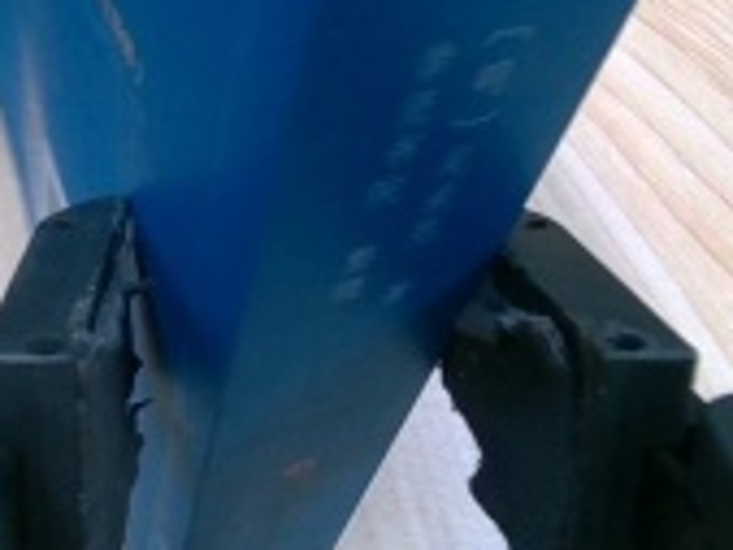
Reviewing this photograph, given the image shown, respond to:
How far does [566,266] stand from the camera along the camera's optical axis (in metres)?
0.087

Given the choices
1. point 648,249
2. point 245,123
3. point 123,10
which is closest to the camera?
point 245,123

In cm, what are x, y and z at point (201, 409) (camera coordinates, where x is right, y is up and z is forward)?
(-1.5, -1.2, 8.7)

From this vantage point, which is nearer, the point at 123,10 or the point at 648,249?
the point at 123,10

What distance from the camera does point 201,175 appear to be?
0.076 m

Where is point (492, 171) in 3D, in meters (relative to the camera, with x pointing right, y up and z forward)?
(0.010, 0.008, 0.077)

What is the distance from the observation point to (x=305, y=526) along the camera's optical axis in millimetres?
122

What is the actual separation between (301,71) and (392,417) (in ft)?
0.169

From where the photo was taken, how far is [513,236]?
0.300 ft

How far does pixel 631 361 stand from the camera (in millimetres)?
75

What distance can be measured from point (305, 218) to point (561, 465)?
0.029 meters

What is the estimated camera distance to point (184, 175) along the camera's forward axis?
8.0 centimetres

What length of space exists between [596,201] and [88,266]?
16.2 cm

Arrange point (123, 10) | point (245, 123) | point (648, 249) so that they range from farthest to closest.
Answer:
point (648, 249), point (123, 10), point (245, 123)

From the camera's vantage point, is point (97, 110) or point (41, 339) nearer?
point (41, 339)

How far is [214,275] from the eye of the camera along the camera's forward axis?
7.8 cm

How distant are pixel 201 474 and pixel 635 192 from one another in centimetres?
16.1

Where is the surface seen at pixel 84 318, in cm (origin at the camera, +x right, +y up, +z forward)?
(-2.3, -0.4, 7.4)

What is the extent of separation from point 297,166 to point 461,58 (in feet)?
0.044

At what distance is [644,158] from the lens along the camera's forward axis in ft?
0.775

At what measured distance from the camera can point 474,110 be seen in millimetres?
70

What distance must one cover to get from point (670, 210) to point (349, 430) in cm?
14.8
